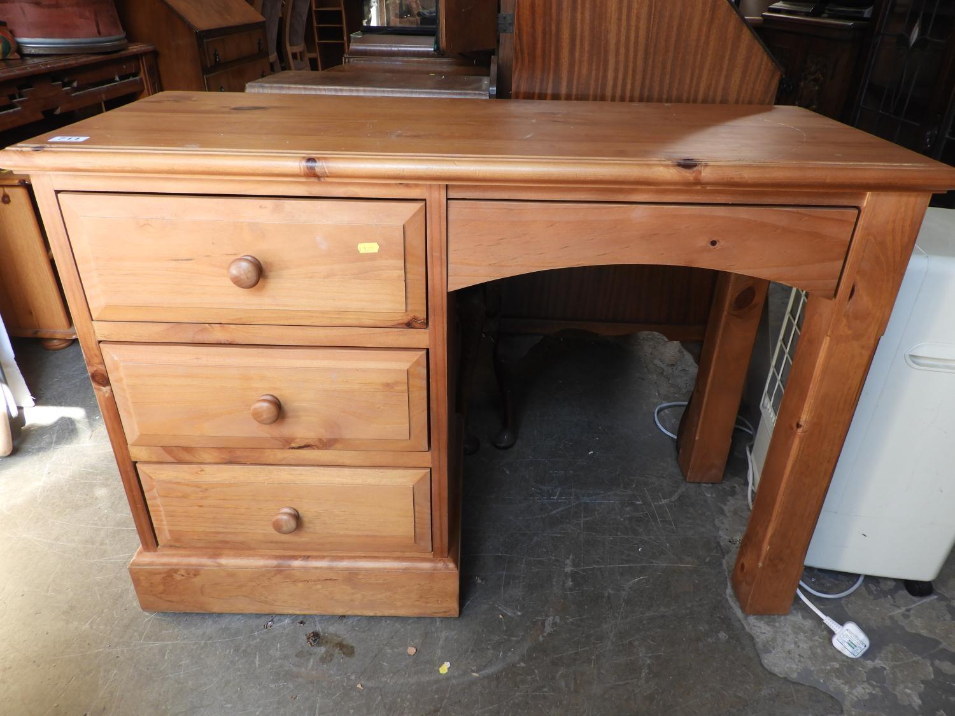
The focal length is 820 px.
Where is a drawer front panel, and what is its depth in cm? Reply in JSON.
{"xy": [649, 240], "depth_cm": 101.9}
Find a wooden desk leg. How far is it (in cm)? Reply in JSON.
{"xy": [821, 402], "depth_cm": 114.0}
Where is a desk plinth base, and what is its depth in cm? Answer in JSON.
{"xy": [295, 584], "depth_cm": 124.4}
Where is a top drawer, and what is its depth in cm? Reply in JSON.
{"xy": [248, 259], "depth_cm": 101.3}
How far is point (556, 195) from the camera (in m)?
0.993
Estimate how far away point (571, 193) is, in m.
0.993
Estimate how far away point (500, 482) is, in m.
1.591
